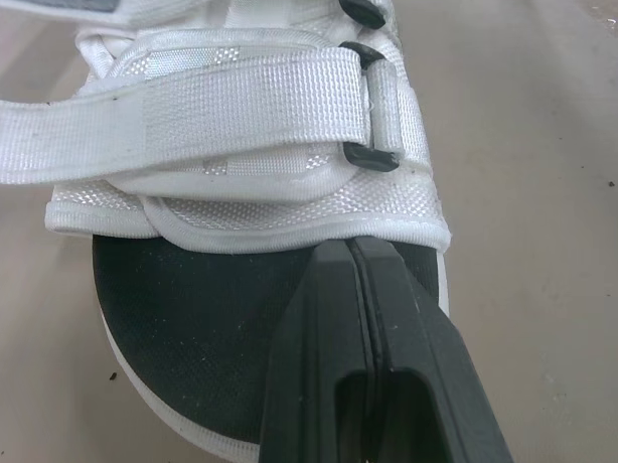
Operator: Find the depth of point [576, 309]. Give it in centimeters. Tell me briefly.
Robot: Roughly 10.3 cm.
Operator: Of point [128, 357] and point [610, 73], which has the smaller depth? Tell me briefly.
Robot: Point [128, 357] is closer.
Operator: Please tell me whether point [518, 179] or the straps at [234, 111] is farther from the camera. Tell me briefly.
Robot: The farther one is point [518, 179].
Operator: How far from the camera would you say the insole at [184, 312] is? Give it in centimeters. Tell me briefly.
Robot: 9.7 cm.
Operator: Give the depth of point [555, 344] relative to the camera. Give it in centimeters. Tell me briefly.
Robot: Close to 9.8 cm.
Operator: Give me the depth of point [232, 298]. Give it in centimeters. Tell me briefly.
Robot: It's roughly 9.8 cm from the lens.
